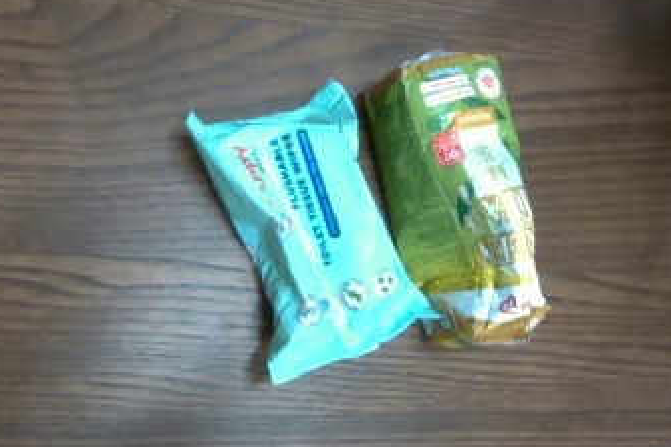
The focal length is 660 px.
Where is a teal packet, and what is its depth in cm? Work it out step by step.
Location: (281, 156)
Edges: (277, 114), (357, 355)
Span in the image = √((357 - 277)² + (355 - 114)²) = 254 px
Real span ≈ 11.3 cm
Depth = focal length × real span / span in the image = 660 × 11.3 / 254 = 29.4 cm
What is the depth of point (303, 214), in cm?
28.5
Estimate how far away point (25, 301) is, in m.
0.284
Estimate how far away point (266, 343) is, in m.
0.307
